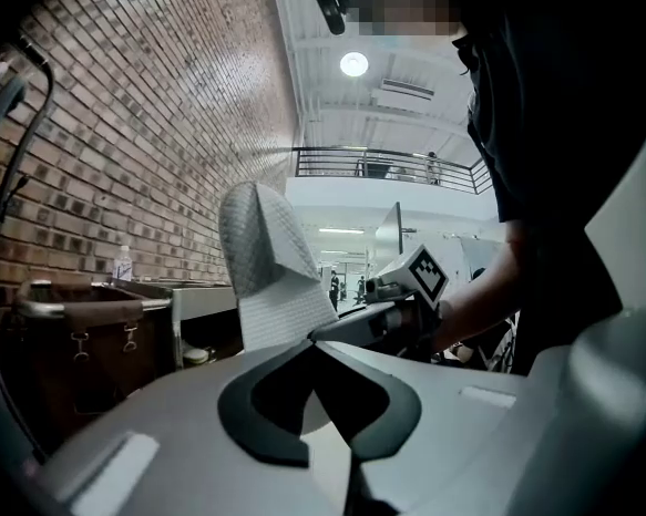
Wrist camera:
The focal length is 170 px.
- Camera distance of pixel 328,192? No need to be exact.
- 3.0 m
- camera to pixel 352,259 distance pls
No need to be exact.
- 5.7 m
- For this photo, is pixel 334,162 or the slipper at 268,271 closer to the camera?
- the slipper at 268,271
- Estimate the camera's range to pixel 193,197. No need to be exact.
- 0.8 m
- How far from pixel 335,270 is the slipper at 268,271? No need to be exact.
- 5.6 m
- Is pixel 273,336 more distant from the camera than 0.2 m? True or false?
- false
